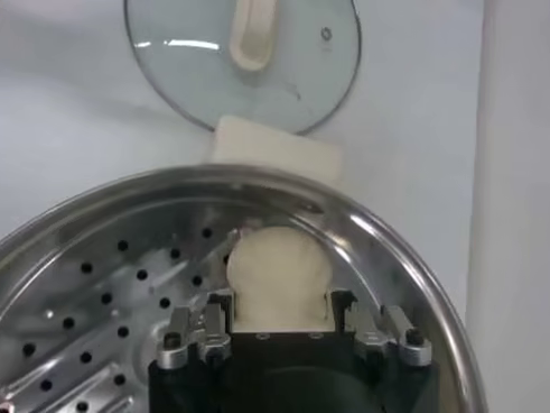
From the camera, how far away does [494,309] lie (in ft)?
1.437

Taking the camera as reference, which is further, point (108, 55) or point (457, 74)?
point (457, 74)

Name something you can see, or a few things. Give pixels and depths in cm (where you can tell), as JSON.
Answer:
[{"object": "steamer", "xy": [155, 256], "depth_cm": 23.2}, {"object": "tray", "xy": [72, 296], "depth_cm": 21.4}, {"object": "white side handle", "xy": [278, 150]}]

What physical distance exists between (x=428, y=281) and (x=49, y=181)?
0.345 metres

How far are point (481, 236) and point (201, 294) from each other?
36.0 cm

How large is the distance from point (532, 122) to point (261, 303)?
0.458m

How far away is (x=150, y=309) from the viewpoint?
0.746 feet

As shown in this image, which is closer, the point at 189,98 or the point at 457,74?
the point at 189,98

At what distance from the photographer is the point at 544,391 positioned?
0.437 meters

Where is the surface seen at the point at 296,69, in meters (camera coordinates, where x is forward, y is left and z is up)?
(0.433, -0.024, 0.159)

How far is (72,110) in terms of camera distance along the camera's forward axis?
37.0 centimetres

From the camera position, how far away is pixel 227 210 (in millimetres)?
236

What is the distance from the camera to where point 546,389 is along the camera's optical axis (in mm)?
438

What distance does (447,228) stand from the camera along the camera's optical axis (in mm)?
437

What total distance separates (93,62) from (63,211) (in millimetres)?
269

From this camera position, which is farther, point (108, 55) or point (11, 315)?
point (108, 55)

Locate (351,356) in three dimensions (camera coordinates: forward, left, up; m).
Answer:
(0.152, -0.031, -0.061)

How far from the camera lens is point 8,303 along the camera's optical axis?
190 millimetres
